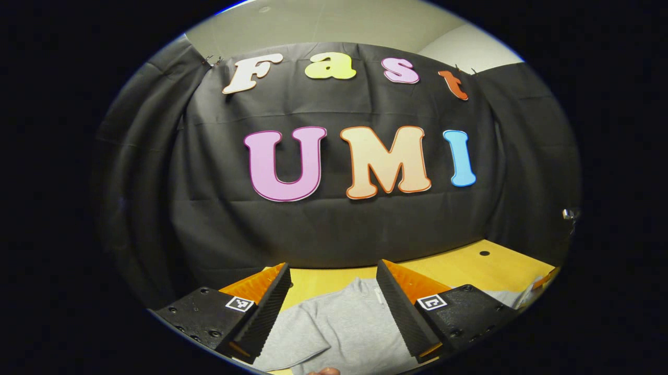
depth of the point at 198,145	51.3 centimetres.
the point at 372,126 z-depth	59.5 centimetres.
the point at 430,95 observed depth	57.9 centimetres.
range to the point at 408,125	58.7 centimetres.
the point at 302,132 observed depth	57.5 centimetres.
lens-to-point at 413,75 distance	58.0 centimetres.
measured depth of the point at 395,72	58.1 centimetres.
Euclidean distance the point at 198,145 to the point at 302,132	47.1 centimetres.
